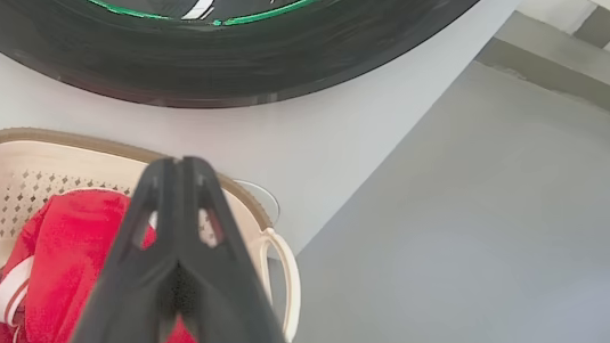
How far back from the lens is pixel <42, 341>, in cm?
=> 40.5 cm.
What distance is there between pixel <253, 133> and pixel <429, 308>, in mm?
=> 423 mm.
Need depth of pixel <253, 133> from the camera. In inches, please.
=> 21.4 in.
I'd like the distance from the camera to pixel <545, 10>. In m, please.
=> 1.777 m.
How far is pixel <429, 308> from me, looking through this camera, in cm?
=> 83.2 cm.
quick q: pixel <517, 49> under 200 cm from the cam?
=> Yes.
